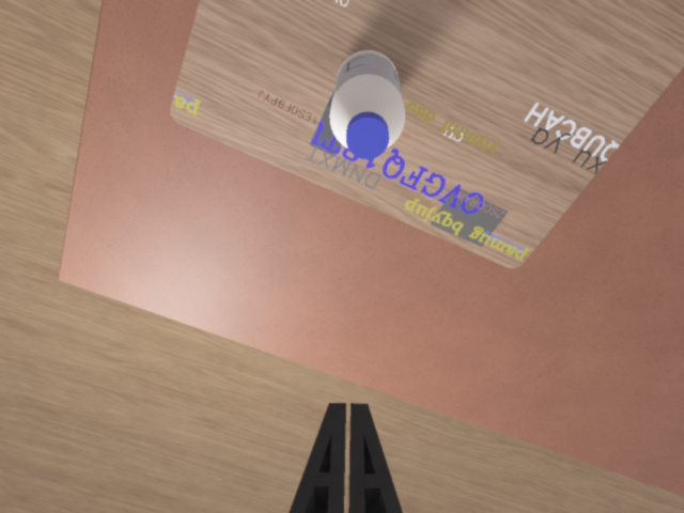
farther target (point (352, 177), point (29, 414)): point (29, 414)
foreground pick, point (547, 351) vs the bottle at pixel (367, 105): the bottle at pixel (367, 105)
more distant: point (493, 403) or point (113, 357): point (113, 357)
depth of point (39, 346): 1598 mm
